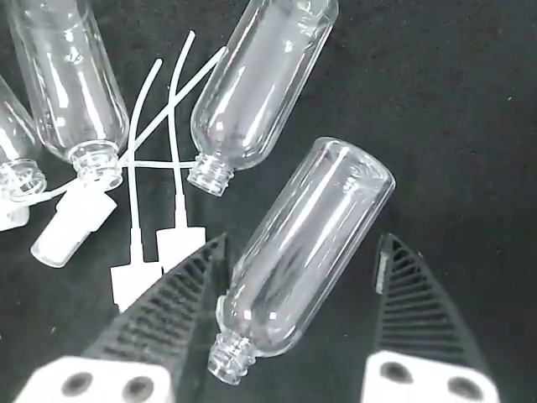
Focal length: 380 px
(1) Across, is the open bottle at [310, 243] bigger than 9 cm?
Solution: No.
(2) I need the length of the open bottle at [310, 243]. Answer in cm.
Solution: 11.0 cm.
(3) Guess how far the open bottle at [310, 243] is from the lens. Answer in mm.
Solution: 158 mm.
